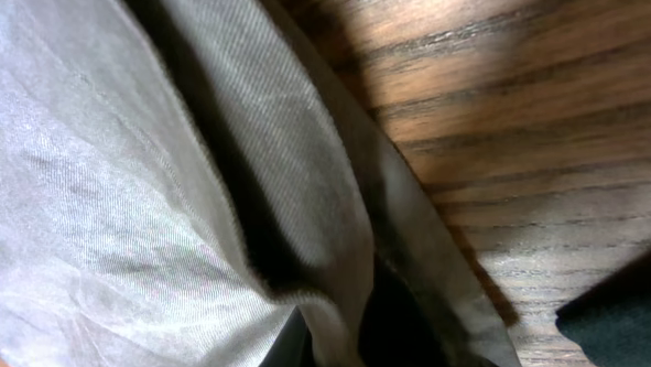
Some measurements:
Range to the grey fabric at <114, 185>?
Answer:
around 108mm
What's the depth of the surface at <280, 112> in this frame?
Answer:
around 65mm
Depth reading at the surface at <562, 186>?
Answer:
around 61mm
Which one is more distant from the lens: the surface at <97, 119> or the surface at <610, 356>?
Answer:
the surface at <97, 119>
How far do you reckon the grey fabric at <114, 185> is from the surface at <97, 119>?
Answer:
around 22mm
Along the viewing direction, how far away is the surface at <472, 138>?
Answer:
around 62mm
